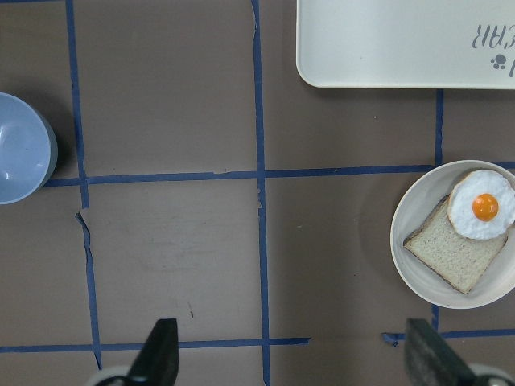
The end-effector-frame vertical offset from the gripper line to the fried egg comes out to 1.5 cm up.
Measured sideways from the fingers, the position of the fried egg is 27.3 cm to the right.
The distance from the camera to the fried egg is 47.9 cm.
